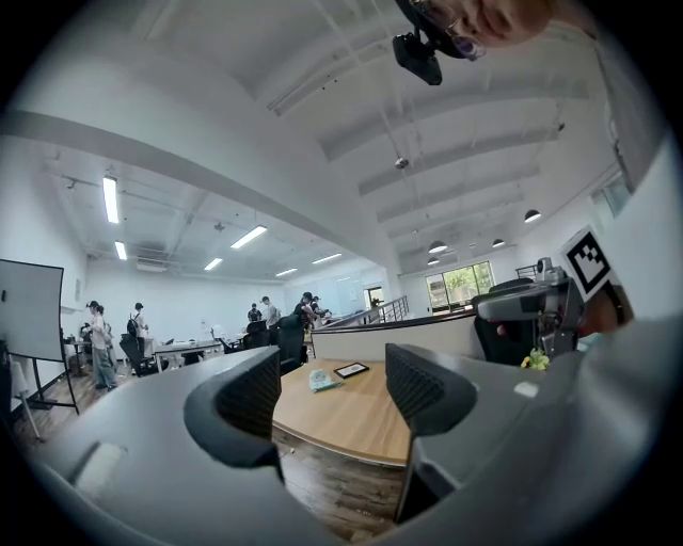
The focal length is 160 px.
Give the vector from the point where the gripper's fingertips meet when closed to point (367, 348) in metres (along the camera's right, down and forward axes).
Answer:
(0.232, 0.561, 1.073)

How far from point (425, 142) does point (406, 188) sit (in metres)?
1.391

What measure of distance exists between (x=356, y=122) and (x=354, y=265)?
4848 millimetres

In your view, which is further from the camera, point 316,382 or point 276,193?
point 276,193

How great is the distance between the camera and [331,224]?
2121 millimetres

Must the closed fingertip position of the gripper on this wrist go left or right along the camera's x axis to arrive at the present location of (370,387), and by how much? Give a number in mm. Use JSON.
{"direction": "right", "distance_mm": 174}

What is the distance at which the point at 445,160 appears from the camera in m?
2.682

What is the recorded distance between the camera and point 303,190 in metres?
1.690

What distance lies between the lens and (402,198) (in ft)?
13.708

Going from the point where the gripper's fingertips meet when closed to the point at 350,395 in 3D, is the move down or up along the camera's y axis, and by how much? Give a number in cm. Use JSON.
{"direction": "down", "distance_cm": 59.1}

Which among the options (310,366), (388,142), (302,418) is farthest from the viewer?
(388,142)

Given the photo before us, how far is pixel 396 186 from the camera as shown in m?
3.659

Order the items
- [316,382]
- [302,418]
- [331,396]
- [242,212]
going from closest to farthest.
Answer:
1. [302,418]
2. [331,396]
3. [316,382]
4. [242,212]

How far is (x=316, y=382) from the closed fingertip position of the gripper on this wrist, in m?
0.993

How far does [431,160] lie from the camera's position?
9.251ft

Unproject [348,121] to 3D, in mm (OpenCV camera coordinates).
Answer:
(170, -2260, 1897)

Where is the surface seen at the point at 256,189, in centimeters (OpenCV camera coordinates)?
(-63.5, -64.4, 111.3)

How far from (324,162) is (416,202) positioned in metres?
3.290

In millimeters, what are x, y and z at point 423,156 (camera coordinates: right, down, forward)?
(1830, -2443, 2755)

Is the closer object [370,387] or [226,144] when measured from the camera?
[370,387]

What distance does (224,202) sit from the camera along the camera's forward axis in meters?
2.909

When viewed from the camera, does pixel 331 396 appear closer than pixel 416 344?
Yes

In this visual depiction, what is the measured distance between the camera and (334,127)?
1977 mm

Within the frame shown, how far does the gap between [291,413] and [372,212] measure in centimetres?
488.1

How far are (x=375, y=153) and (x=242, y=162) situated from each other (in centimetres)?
262.8

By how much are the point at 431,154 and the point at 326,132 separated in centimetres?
230.4

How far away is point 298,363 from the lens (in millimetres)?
1702
